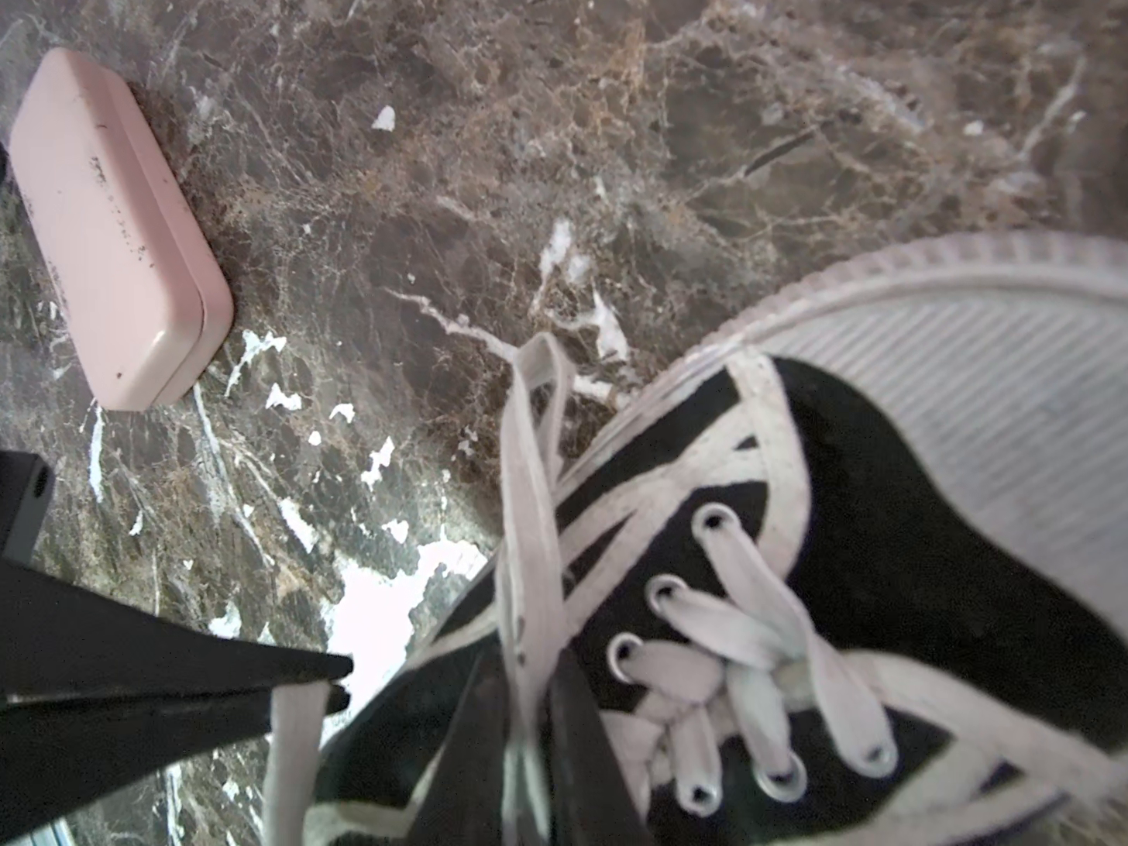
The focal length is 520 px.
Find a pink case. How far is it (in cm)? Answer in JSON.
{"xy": [136, 276], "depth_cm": 21.1}
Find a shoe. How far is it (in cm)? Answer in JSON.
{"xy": [891, 569], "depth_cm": 8.8}
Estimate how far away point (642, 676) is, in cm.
10.1
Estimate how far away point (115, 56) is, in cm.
27.5
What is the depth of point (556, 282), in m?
0.16
